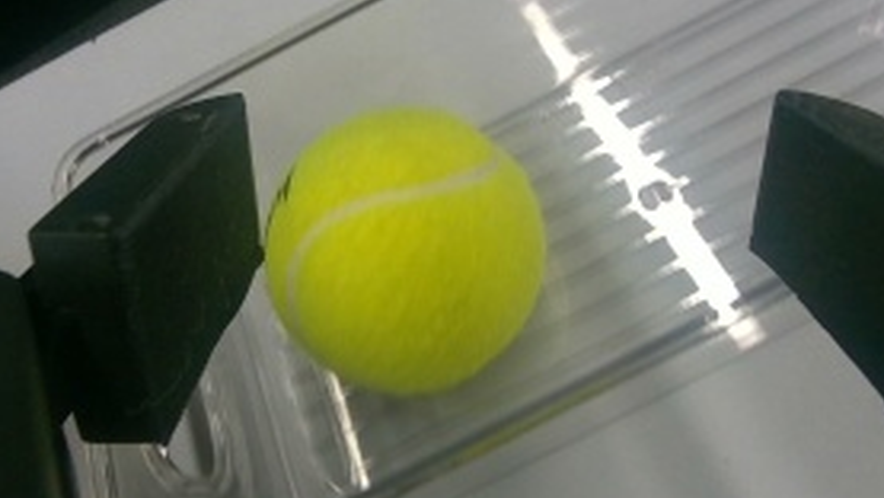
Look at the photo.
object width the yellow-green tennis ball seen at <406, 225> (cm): 6
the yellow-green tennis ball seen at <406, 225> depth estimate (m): 0.14
